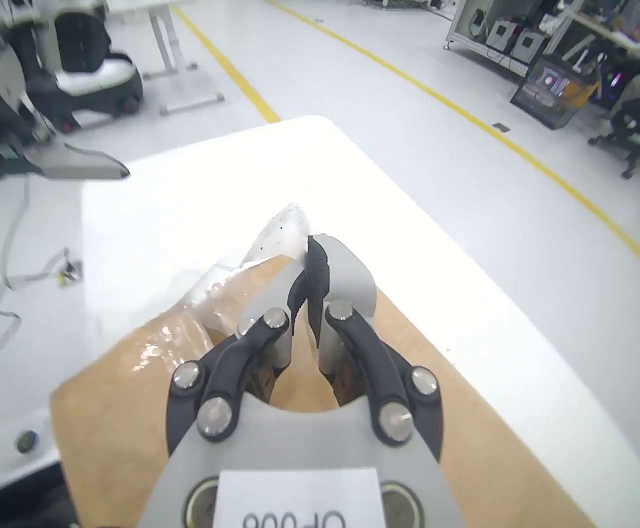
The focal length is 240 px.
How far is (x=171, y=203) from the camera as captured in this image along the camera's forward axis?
45.1cm

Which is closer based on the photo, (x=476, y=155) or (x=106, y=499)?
(x=106, y=499)

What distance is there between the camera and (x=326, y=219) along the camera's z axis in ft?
1.446

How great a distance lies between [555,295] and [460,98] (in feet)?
5.825

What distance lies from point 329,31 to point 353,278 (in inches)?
141.45

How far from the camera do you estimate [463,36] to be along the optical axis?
7.648ft

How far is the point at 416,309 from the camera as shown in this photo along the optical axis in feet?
1.166

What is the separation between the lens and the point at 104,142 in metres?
1.467

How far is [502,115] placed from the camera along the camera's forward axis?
182.5 cm

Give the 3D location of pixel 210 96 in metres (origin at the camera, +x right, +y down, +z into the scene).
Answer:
(-0.724, -1.190, 1.732)

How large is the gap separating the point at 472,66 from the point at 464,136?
1425mm

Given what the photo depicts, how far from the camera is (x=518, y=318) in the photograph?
1.149 ft

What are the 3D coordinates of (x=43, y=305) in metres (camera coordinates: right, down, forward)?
(-1.104, 0.200, 0.940)

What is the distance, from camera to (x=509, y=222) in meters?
1.257

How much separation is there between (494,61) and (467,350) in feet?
10.745

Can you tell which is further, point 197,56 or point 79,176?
point 197,56

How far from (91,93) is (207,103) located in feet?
2.259

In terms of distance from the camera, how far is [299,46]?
2.316 metres

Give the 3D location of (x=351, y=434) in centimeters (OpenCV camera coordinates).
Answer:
(1.1, 4.3, 5.7)

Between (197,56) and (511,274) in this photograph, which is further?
(197,56)

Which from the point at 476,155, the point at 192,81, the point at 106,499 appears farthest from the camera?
the point at 192,81

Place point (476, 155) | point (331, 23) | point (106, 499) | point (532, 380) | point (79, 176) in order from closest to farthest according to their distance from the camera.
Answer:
point (106, 499), point (79, 176), point (532, 380), point (476, 155), point (331, 23)

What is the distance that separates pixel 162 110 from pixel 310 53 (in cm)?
154.2
